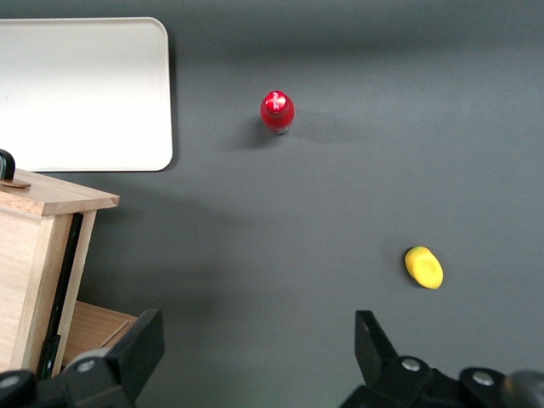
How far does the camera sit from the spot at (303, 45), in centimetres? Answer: about 58.4 centimetres
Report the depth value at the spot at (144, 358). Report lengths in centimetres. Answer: about 12.1 centimetres
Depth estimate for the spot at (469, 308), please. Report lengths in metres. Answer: about 0.640 metres
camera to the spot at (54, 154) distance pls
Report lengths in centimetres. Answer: about 60.9 centimetres
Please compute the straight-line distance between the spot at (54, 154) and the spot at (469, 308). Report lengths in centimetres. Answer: about 85.2 centimetres
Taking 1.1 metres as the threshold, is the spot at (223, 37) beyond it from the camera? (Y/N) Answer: N
